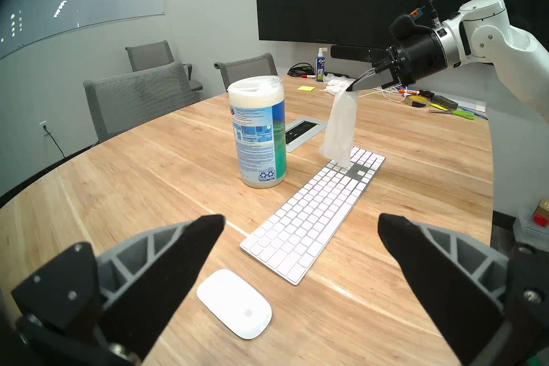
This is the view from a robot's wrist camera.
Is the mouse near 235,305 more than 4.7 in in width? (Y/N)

N

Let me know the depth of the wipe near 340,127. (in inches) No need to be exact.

18

